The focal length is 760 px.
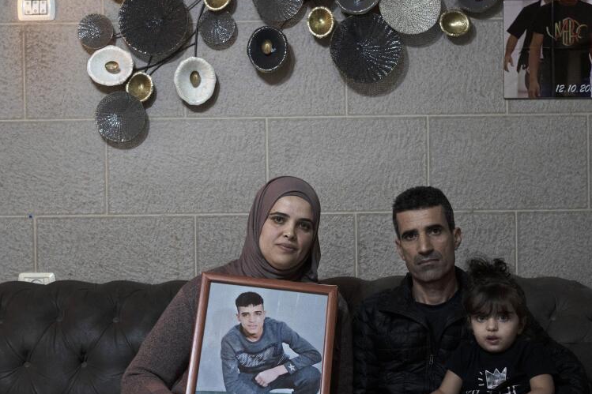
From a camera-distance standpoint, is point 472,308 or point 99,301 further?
point 99,301

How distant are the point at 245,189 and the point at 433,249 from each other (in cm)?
100

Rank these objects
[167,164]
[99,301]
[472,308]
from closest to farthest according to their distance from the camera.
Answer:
[472,308], [99,301], [167,164]

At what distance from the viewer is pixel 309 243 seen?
2101 millimetres

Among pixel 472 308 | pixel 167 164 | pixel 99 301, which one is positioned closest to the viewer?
pixel 472 308

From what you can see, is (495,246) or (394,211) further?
(495,246)

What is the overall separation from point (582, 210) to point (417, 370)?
117cm

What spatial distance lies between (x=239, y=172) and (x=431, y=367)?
1158 millimetres

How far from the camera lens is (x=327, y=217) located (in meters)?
2.88

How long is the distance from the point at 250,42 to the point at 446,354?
1403mm

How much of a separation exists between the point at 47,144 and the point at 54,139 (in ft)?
0.12

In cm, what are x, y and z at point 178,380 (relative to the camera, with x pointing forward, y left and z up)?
(200, 31, -49)

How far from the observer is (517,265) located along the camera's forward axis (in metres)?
2.87

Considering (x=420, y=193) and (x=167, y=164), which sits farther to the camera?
(x=167, y=164)

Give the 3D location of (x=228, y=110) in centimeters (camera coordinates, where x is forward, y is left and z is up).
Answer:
(290, 26, 33)

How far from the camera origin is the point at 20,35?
2939 millimetres

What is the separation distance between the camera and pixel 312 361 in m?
1.94

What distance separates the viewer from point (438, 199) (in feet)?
7.00

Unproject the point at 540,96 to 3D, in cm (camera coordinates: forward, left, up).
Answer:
(286, -92, 38)

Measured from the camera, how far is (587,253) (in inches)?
113

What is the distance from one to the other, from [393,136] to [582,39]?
79 centimetres

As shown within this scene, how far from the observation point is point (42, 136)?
2.93 metres

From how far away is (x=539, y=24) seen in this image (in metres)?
2.86
